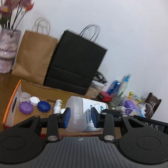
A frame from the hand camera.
Prompt: Which one is less deep in the scene, the blue cap at x=43, y=106 or the cardboard box at x=10, y=103? Reply in plain English.
Response: the cardboard box

Prompt: Which one is less deep in the scene, the small white bottle at x=58, y=106 or the translucent white plastic jug at x=85, y=113? Reply in plain English.
Response: the translucent white plastic jug

Prompt: Which one is less deep in the scene, the white cap at x=35, y=101 or the purple cap at x=26, y=107? Reply in plain English.
Response: the purple cap

Prompt: Which one is less deep in the scene, the point at x=133, y=63 or the point at x=73, y=103? Reply in plain English.
Response: the point at x=73, y=103

Prompt: Which one is less deep in the scene, the point at x=19, y=100 or the point at x=58, y=58? Reply in plain English.
Response: the point at x=19, y=100

